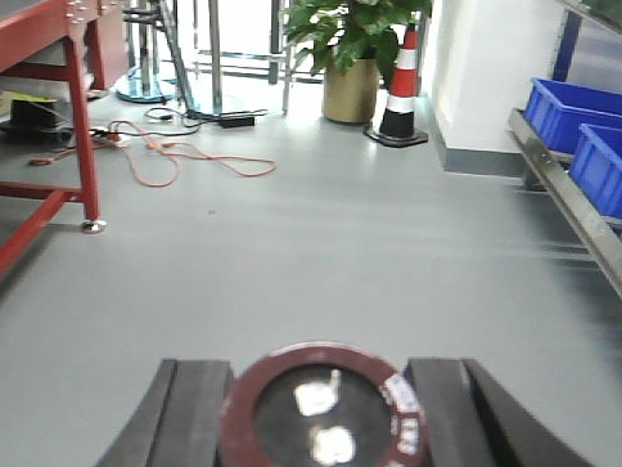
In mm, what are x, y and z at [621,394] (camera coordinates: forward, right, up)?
(1690, 819, -425)

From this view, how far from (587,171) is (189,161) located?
1.54 meters

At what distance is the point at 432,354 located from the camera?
176.6 cm

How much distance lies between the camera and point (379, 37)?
2871 millimetres

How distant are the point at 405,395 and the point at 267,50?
3620 mm

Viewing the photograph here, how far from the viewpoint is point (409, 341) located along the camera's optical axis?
5.921ft

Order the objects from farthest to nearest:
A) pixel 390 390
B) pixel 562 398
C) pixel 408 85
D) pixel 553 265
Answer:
pixel 408 85, pixel 553 265, pixel 562 398, pixel 390 390

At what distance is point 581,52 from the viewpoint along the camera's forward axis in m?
2.52

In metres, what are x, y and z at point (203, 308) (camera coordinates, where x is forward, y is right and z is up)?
(1.865, -0.315, -0.219)

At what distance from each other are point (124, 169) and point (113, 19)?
644 millimetres

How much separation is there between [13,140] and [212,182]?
878mm

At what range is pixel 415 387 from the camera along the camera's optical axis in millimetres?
108

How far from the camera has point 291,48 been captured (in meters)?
3.02

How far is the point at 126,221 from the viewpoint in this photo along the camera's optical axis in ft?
7.35

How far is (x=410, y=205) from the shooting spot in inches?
97.67

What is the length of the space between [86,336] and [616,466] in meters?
1.36

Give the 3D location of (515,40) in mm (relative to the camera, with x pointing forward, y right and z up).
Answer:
(2478, 795, 750)

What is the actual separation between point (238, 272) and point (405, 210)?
76.0 cm

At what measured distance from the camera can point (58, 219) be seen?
2221 mm

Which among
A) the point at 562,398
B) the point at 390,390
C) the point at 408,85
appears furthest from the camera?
the point at 408,85

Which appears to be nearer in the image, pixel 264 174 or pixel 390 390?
pixel 390 390

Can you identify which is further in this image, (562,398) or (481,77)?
(481,77)

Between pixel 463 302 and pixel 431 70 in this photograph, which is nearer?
pixel 463 302
